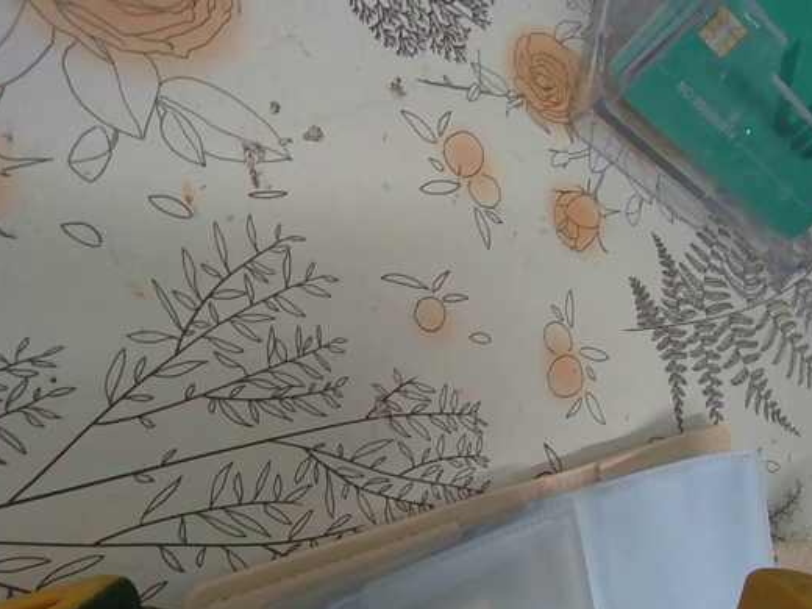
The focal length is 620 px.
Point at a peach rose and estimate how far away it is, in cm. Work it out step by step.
Location: (166, 27)
Endpoints: (58, 28), (219, 28)
Apparent span = 219 − 58 = 161 px
Actual span ≈ 2.8 cm
Depth = focal length × actual span ÷ apparent span = 620 × 2.8 ÷ 161 = 10.8 cm
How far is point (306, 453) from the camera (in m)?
0.120
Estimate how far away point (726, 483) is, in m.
0.163
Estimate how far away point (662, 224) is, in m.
0.190
